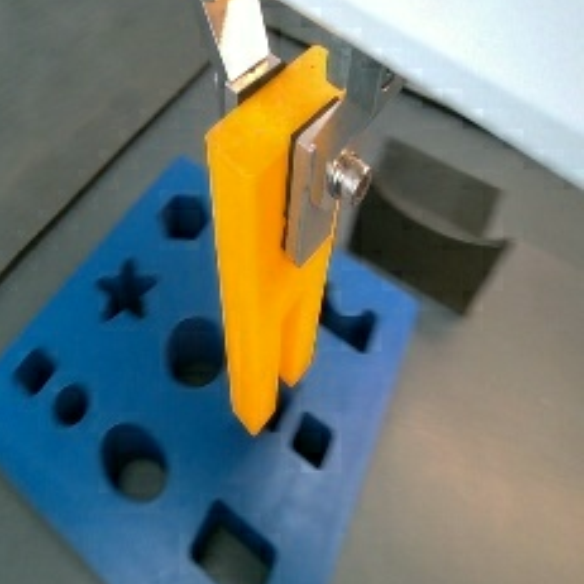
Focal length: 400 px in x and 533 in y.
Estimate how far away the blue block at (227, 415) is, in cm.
24.6
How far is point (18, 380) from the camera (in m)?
0.259
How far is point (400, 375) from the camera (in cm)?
32.7
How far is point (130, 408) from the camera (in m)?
0.250
